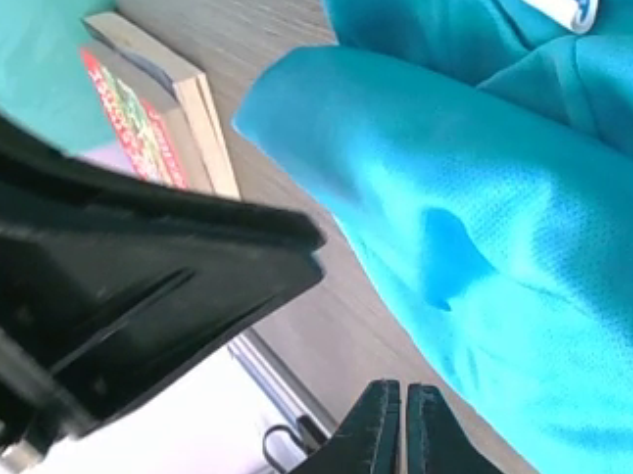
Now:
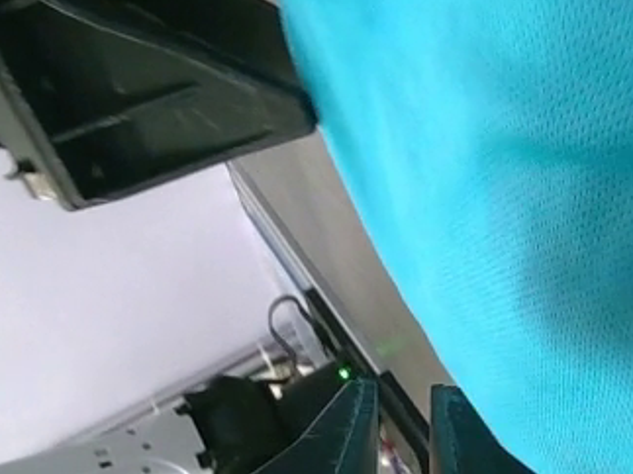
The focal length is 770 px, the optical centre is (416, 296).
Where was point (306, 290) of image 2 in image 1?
[298, 419]
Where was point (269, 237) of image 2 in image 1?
[256, 376]
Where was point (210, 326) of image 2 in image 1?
[191, 468]
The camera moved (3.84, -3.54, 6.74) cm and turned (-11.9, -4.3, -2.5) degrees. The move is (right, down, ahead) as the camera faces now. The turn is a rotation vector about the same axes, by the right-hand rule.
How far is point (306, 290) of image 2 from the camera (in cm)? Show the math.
In image 1: (298, 419)
Lens distortion: small
Without the rotation = (298, 419) rotated by (11.9, 4.3, 2.5) degrees = (356, 254)
Disparity in x = 356 - 306 = 50 px
Pixels from centre = 356 - 416 = -60 px
Depth = (focal length × move right - pixels from centre × move ahead) / disparity = (770 × 3.84 - (-60) × 6.74) / 50 = (2956.8 - (-404.4)) / 50 = 3361.2 / 50 = 67.2 cm
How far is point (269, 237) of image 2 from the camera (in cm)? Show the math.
In image 1: (256, 376)
Lens distortion: small
Without the rotation = (256, 376) rotated by (11.9, 4.3, 2.5) degrees = (316, 210)
Disparity in x = 316 - 269 = 47 px
Pixels from centre = 316 - 416 = -100 px
Depth = (focal length × move right - pixels from centre × move ahead) / disparity = (770 × 3.84 - (-100) × 6.74) / 47 = (2956.8 - (-674)) / 47 = 3630.8 / 47 = 77.3 cm
